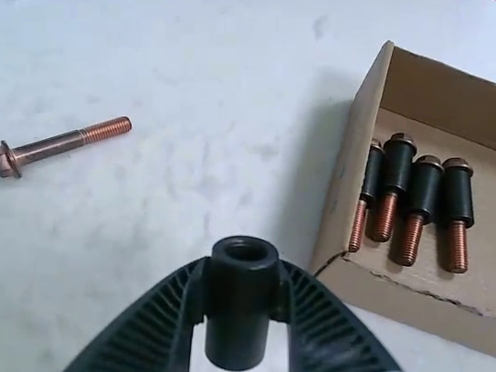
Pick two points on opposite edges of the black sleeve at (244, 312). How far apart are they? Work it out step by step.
Actual span ≈ 4.2 cm
Edge pixels: (244, 236), (244, 369)
Span in pixels = 369 - 236 = 133 px
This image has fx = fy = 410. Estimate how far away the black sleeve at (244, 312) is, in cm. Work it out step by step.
Depth = focal length × actual span / span in pixels = 410 × 4.2 / 133 = 12.9 cm
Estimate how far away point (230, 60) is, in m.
0.297
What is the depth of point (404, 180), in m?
0.246
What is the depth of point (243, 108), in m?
0.276
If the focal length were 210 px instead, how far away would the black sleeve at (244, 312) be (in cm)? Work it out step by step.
Depth = focal length × actual span / span in pixels = 210 × 4.2 / 133 = 6.6 cm
